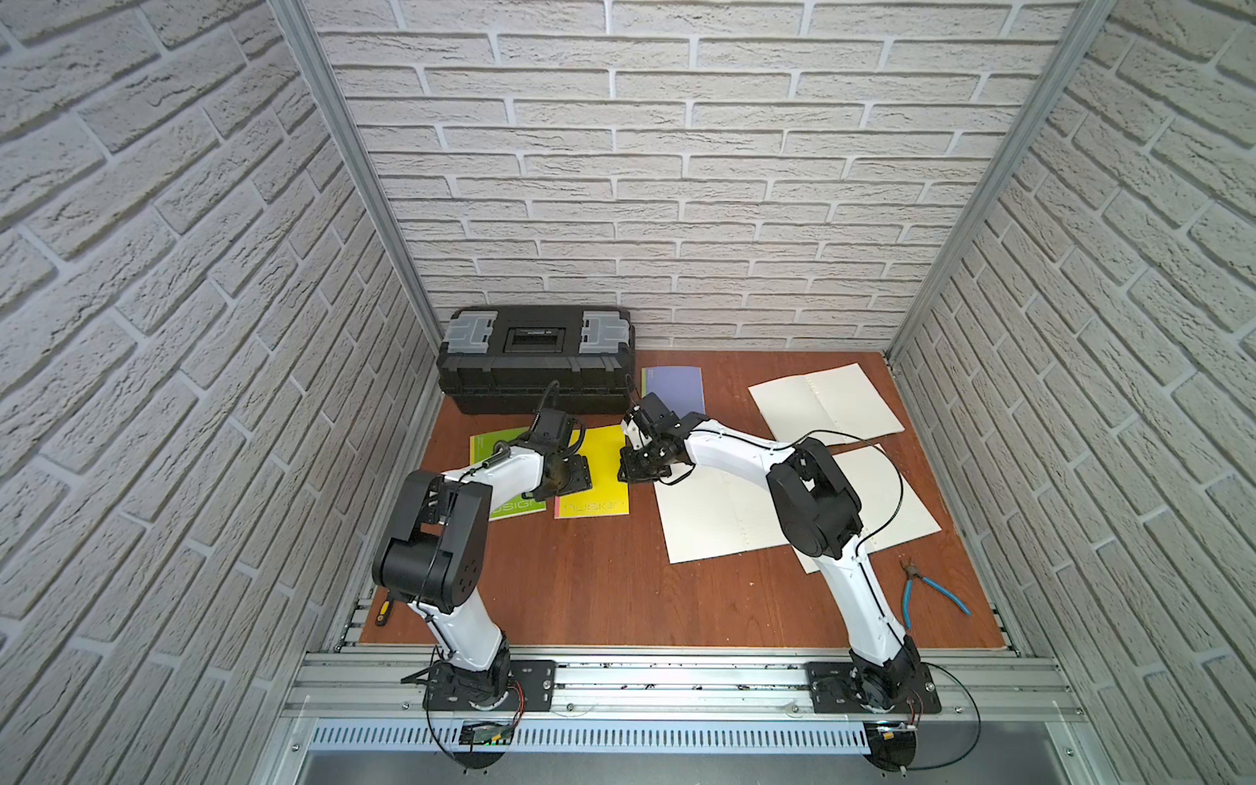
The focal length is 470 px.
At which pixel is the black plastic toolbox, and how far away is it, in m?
(500, 359), 0.971 m
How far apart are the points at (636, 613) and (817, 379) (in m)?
0.706
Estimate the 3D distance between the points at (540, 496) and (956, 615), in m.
0.771
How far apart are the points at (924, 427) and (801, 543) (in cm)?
73.7
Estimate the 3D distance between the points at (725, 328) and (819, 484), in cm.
65.4
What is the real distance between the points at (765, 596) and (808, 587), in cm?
8.3
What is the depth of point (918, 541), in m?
0.919
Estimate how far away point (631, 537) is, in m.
0.920
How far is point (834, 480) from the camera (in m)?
0.611
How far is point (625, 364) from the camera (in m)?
0.984
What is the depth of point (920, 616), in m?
0.831
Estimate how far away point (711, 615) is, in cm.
83.2
